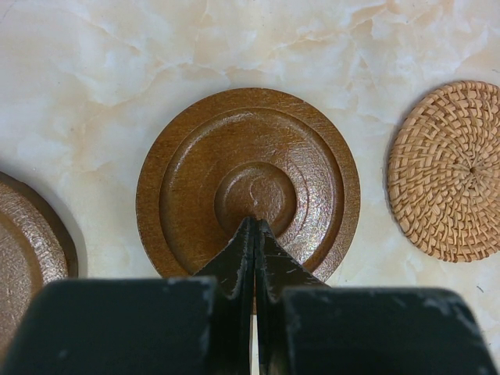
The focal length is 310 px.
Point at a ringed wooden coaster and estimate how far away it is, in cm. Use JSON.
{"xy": [248, 183], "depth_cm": 14.8}
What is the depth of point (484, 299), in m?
0.20
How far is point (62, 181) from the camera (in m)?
0.14
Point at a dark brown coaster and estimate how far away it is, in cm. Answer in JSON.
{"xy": [27, 258], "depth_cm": 12.9}
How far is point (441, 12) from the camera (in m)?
0.17
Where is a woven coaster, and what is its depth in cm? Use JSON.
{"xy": [449, 173], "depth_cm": 17.5}
